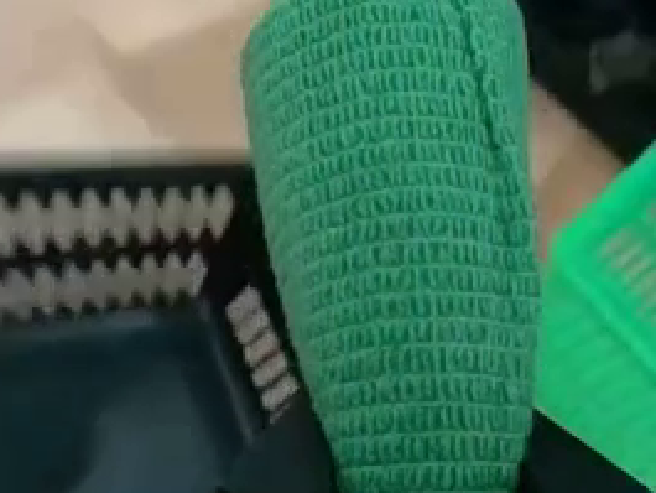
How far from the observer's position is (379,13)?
0.093 metres

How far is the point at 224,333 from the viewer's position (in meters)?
0.226

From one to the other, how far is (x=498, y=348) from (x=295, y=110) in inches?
1.42

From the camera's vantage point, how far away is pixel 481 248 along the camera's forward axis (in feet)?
0.286

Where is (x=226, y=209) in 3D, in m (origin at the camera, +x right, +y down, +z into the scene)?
(-0.026, -0.009, 0.204)

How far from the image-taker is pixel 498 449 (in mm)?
82

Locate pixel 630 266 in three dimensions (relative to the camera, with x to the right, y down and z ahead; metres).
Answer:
(0.123, 0.008, 0.328)

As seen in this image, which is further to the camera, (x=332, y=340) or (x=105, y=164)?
(x=105, y=164)

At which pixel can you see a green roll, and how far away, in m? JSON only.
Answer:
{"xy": [397, 303], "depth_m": 0.084}

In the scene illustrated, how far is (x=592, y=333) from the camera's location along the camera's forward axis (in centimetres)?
23.8

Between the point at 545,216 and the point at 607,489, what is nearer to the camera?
the point at 607,489

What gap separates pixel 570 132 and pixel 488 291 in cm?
33.0

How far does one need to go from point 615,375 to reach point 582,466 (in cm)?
17.2

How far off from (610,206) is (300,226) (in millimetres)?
199

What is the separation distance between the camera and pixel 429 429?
81mm

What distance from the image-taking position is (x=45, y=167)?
0.171 metres

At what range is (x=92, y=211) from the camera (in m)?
0.185
